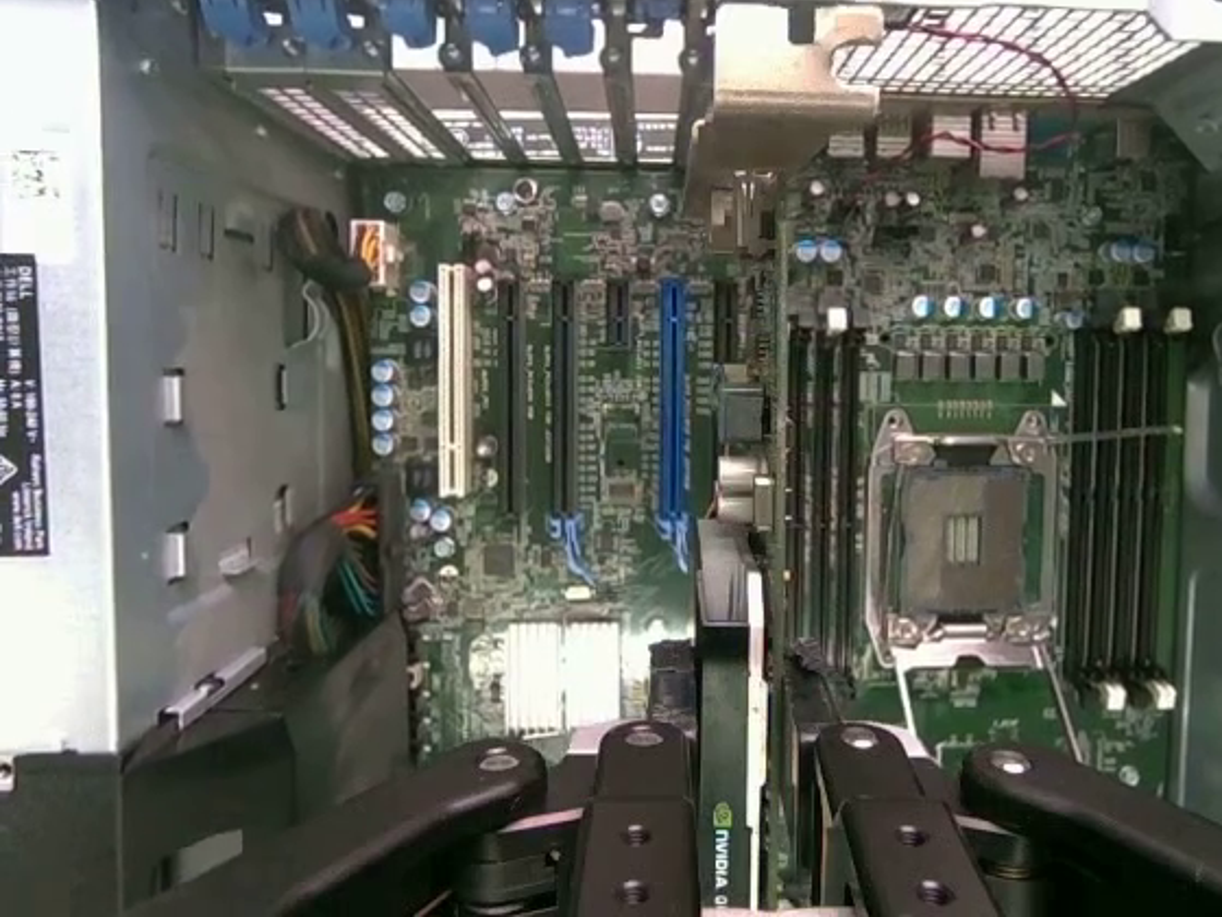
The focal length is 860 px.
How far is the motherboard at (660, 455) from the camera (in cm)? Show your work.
Real size ≈ 31.5 cm
Edge pixels: (378, 455), (1179, 455)
Apparent size = 1179 - 378 = 801 px
Depth = focal length × real size / apparent size = 860 × 31.5 / 801 = 33.8 cm
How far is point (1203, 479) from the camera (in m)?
0.335
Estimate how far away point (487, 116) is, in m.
0.263
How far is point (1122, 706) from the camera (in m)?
0.347
